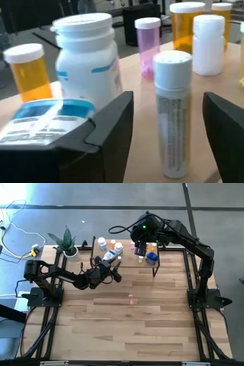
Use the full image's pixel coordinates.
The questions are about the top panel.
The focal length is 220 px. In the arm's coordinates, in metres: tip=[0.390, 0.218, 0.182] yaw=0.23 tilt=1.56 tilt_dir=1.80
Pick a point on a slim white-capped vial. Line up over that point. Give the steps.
Slim white-capped vial: at (173, 109)
Spot straight below the gripper: (172, 103)
Gap right in the image: about 0.000 m
Gap up in the image: about 0.000 m
Image right, in the arm's axes = (cos(yaw), sin(yaw)) = (cos(0.23), sin(0.23)) = (0.974, 0.228)
Image up, in the arm's axes = (-sin(yaw), cos(yaw)) = (-0.228, 0.974)
Move = gap right * image right + gap up * image up = 0.000 * (0.974, 0.228) + 0.000 * (-0.228, 0.974) = (0.000, 0.000) m
Target = tip + move = (0.390, 0.218) + (0.000, 0.000) = (0.390, 0.218) m
Length of the move = sqrt(0.000^2 + 0.000^2) = 0.000 m
Lined up before moving (within 0.02 m)? 0.000 < 0.02, so yes
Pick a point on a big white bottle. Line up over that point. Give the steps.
Big white bottle: at (88, 62)
Spot straight below the gripper: (172, 103)
Gap right in the image: about -0.051 m
Gap up in the image: about 0.039 m
Image right, in the arm's axes = (cos(yaw), sin(yaw)) = (cos(0.23), sin(0.23)) = (0.974, 0.228)
Image up, in the arm's axes = (-sin(yaw), cos(yaw)) = (-0.228, 0.974)
Move = gap right * image right + gap up * image up = -0.051 * (0.974, 0.228) + 0.039 * (-0.228, 0.974) = (-0.059, 0.026) m
Target = tip + move = (0.390, 0.218) + (-0.059, 0.026) = (0.331, 0.244) m
Length of the move = sqrt((-0.059)^2 + 0.026^2) = 0.064 m
Lined up before moving (within 0.02 m)? 0.064 >= 0.02, so no
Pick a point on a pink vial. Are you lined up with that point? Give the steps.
Pink vial: at (147, 45)
Spot straight below the gripper: (172, 103)
Gap right in the image: about -0.015 m
Gap up in the image: about 0.136 m
Image right, in the arm's axes = (cos(yaw), sin(yaw)) = (cos(0.23), sin(0.23)) = (0.974, 0.228)
Image up, in the arm's axes = (-sin(yaw), cos(yaw)) = (-0.228, 0.974)
Move = gap right * image right + gap up * image up = -0.015 * (0.974, 0.228) + 0.136 * (-0.228, 0.974) = (-0.046, 0.129) m
Target = tip + move = (0.390, 0.218) + (-0.046, 0.129) = (0.344, 0.347) m
Length of the move = sqrt((-0.046)^2 + 0.129^2) = 0.137 m
Lined up (within 0.02 m)? 0.137 >= 0.02, so no
